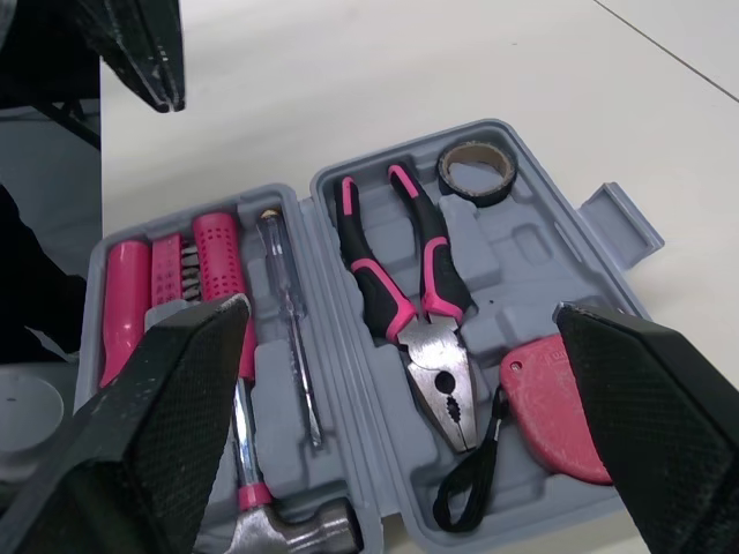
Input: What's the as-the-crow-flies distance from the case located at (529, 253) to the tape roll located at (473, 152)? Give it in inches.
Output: 2.9 inches
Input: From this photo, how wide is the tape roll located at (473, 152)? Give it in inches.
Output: 1.7 inches
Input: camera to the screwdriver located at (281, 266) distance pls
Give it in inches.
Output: 9.3 inches
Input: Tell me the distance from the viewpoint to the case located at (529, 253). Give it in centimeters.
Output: 21.8 centimeters
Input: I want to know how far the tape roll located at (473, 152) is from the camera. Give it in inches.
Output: 10.1 inches
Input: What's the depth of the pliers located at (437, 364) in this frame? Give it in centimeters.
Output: 18.9 centimeters
